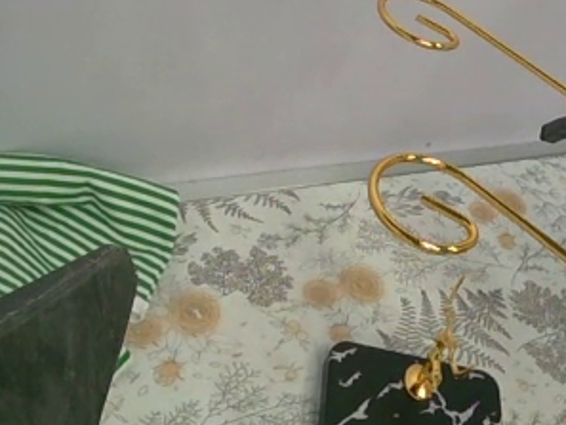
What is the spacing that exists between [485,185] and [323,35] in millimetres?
267

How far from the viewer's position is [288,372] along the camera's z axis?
56.5 cm

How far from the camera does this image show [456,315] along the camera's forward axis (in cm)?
63.8

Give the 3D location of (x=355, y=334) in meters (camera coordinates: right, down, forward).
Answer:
(0.059, 0.098, 0.602)

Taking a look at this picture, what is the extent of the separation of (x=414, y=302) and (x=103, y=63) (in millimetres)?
318

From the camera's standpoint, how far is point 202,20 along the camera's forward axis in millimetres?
545

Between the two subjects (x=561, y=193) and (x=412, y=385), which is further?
(x=561, y=193)

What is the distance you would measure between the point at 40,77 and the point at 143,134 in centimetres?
10.4

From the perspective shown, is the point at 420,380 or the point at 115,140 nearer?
the point at 420,380

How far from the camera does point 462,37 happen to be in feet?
2.175

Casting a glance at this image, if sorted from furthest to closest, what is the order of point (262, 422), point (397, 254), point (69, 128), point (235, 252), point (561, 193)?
point (561, 193) → point (397, 254) → point (235, 252) → point (69, 128) → point (262, 422)

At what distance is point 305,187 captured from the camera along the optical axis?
0.700 metres

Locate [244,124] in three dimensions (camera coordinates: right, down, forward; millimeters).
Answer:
(-32, -77, 651)

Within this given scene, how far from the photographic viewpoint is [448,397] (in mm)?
558

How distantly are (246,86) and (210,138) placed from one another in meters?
0.061

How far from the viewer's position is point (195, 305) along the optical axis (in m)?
0.584

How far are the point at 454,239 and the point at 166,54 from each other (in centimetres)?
32.2

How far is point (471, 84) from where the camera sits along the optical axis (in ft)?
2.376

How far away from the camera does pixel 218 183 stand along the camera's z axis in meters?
0.676

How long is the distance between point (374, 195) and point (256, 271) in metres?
0.153

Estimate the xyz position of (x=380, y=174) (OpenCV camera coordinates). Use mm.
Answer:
(95, -37, 716)

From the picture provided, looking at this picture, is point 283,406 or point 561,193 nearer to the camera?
point 283,406

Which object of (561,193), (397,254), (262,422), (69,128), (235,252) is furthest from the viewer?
(561,193)
